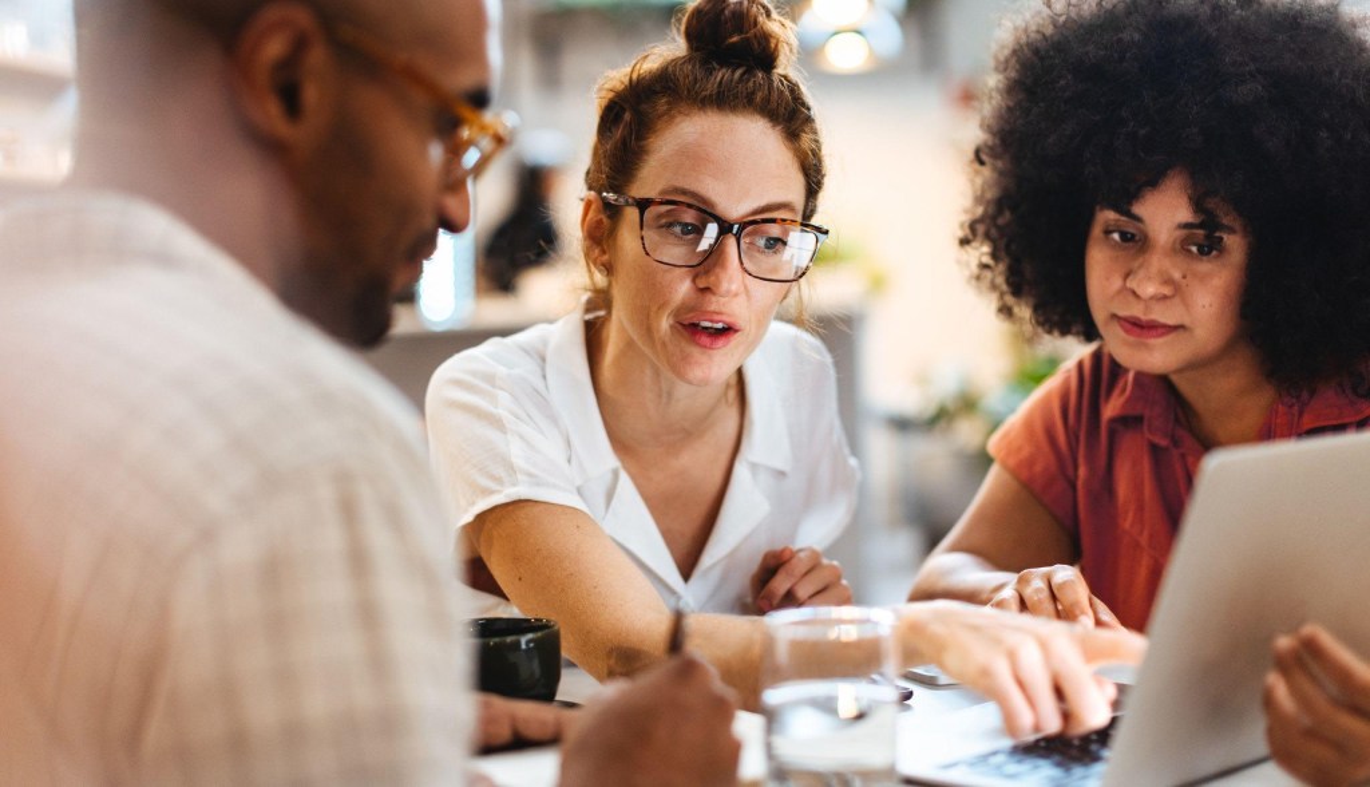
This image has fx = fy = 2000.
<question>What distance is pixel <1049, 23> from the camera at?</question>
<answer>162.5 centimeters</answer>
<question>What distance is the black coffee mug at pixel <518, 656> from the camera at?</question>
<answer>115.7 centimeters</answer>
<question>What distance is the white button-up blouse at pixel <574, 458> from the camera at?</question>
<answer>149.9 centimeters</answer>
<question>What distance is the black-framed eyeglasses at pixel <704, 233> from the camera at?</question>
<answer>146.6 centimeters</answer>
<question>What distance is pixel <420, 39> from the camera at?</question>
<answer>99.5 centimeters</answer>
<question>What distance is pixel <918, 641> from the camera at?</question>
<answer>114.6 centimeters</answer>
